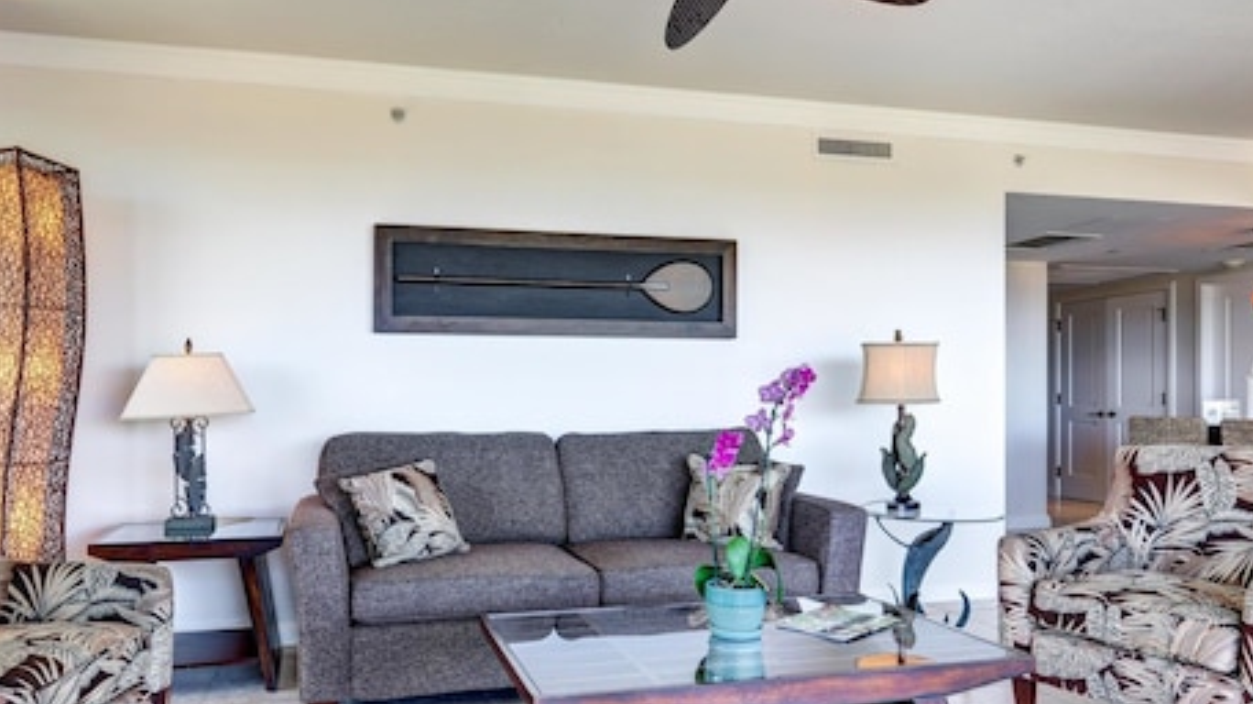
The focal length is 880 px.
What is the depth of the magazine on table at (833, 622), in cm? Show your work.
Edge pixels: (774, 624), (893, 620)
Actual size ≈ 30.2 cm
Size in the image = √((893 − 774)² + (624 − 620)²) = 119 px
Distance from the camera = focal length × actual size ÷ size in the image = 880 × 30.2 ÷ 119 = 223.3 cm
